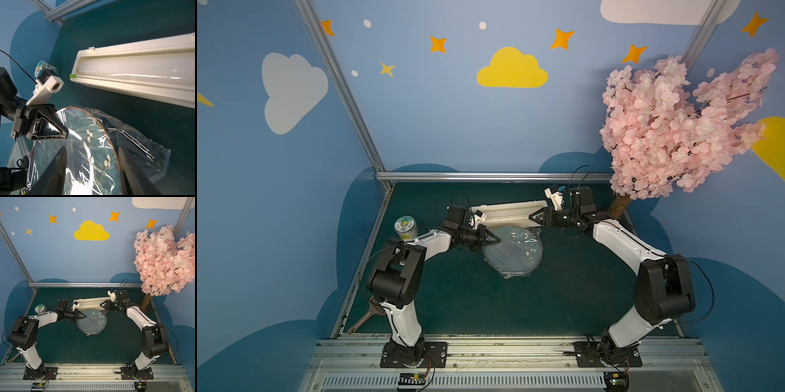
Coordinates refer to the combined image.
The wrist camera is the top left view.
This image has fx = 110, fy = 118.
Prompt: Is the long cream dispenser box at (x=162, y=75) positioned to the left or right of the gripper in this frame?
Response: Right

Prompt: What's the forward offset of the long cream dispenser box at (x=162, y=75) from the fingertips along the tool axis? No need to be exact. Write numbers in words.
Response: Eleven centimetres

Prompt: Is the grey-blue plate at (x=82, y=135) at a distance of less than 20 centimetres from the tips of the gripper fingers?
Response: Yes

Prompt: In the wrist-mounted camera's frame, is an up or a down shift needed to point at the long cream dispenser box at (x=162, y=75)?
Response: Up

